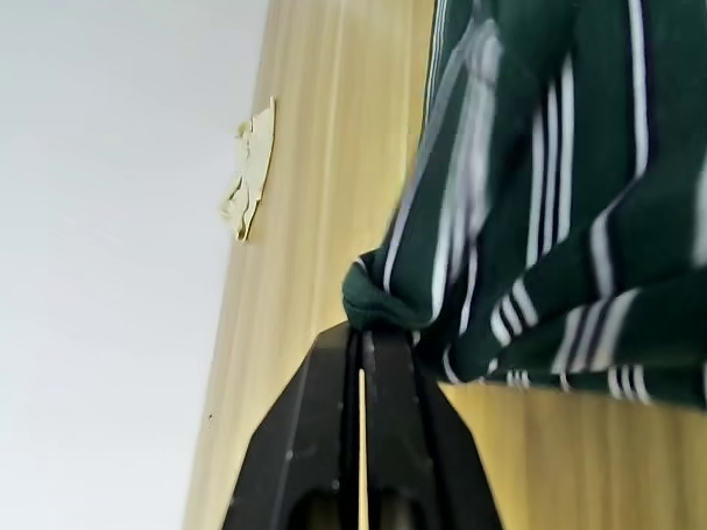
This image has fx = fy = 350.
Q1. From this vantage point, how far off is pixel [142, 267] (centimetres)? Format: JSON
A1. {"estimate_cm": 61.3}

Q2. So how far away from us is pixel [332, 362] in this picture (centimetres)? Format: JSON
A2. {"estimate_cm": 7.1}

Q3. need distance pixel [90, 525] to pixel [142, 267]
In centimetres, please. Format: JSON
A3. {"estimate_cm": 40.8}

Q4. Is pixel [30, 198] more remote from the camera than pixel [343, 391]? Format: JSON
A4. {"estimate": true}

